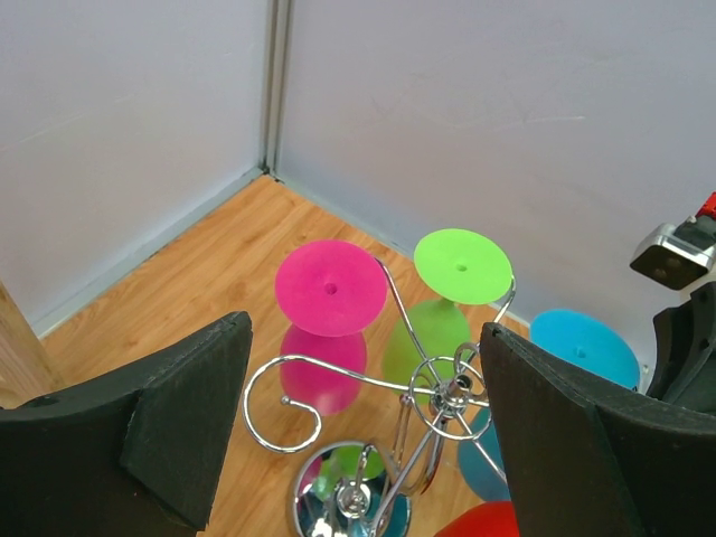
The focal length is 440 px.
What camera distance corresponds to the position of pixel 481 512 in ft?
1.004

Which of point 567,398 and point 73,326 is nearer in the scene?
point 567,398

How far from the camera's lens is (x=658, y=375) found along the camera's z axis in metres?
0.290

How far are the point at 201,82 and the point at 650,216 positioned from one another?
66.3 cm

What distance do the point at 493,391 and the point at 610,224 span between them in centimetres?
60.4

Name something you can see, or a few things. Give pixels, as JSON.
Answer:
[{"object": "shiny chrome wire rack", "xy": [451, 391]}]

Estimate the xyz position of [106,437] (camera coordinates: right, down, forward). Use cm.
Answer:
(-4.1, 2.6, 6.8)

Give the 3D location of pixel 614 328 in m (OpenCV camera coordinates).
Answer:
(0.425, 0.095, 0.738)

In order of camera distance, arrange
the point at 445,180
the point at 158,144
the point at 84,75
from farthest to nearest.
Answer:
1. the point at 445,180
2. the point at 158,144
3. the point at 84,75

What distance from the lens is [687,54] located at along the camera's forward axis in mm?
475

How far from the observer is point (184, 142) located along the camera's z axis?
660mm

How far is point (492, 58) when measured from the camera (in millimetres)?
578

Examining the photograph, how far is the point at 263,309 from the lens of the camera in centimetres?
66.2

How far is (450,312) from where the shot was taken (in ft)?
1.231

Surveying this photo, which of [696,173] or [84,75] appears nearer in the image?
[84,75]

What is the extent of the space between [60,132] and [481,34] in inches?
20.55

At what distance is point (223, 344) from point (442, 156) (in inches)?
25.14

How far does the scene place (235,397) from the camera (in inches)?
5.28
